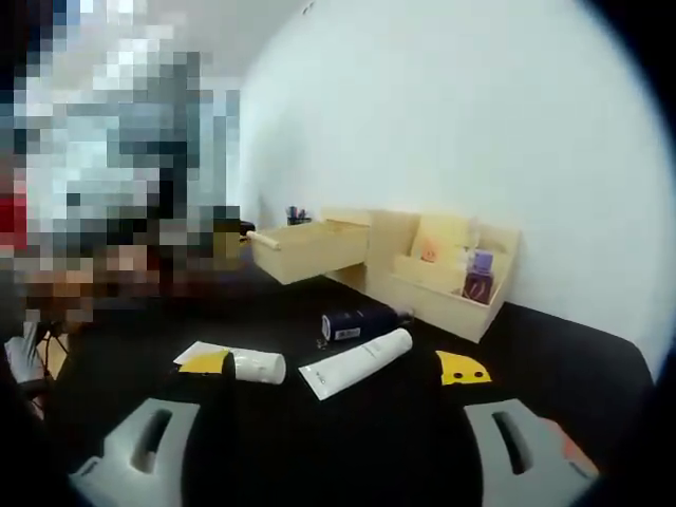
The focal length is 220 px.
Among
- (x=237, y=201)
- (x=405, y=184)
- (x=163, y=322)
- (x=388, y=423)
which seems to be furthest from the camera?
(x=237, y=201)

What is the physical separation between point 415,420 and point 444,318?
0.551ft

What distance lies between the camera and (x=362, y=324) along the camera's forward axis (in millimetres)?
251

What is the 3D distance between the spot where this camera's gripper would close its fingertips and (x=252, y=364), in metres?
0.096

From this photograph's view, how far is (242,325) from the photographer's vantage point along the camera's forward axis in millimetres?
257

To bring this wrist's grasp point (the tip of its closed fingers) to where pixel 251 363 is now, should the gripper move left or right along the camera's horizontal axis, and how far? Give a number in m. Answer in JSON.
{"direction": "left", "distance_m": 0.082}

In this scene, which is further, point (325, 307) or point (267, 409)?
point (325, 307)

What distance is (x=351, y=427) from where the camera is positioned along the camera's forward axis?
0.127 metres

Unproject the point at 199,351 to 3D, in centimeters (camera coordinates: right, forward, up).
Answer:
(-14.6, 18.8, -10.4)

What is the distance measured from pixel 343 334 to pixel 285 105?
3.991 feet

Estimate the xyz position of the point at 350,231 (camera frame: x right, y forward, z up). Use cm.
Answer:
(2.2, 34.5, 3.3)

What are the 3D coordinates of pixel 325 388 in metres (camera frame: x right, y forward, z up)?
(-0.009, 0.166, -0.116)

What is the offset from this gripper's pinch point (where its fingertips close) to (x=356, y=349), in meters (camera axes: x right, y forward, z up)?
(0.009, 0.079, -0.040)

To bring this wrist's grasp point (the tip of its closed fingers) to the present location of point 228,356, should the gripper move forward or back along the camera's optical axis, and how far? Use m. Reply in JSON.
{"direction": "back", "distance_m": 0.031}

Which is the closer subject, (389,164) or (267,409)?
(267,409)

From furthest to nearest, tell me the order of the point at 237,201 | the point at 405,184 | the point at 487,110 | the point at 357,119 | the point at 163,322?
the point at 237,201
the point at 357,119
the point at 405,184
the point at 487,110
the point at 163,322

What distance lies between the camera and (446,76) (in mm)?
372

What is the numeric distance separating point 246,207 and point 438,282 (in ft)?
5.250

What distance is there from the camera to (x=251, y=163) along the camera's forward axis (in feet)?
4.838

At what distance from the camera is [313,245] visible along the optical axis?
307mm

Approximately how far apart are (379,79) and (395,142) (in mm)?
239

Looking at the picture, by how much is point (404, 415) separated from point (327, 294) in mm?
267

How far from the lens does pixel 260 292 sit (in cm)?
37.1

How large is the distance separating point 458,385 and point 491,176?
445mm

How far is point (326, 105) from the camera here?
73.9 centimetres

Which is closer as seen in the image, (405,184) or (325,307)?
(325,307)

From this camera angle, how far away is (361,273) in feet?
1.288
